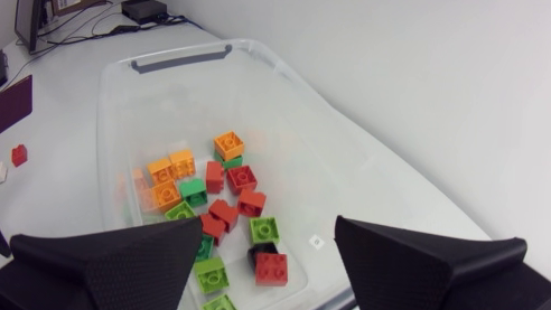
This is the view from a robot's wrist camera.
> Depth check: which is nearer the camera, the spot at x=326, y=194 or the spot at x=447, y=83?
spot at x=326, y=194
> Depth check: which is nearer the camera, the spot at x=149, y=5 or the spot at x=86, y=64?
spot at x=86, y=64
> Depth check: which is nearer the camera, the spot at x=160, y=193 or the spot at x=102, y=309?
spot at x=102, y=309
> How far into the scene is the spot at x=408, y=20, counting from the camera in metres? Roughly is fine. Number only.
0.35
> Tell me how far it is between the spot at x=102, y=309 and the spot at x=160, y=193. Use metres. Roughly is fine. Number only.
0.29
> I need the actual distance from the spot at x=86, y=64 to the spot at x=408, y=20, not the on-screen one. Use metres. Roughly is fine. Number only.
0.76
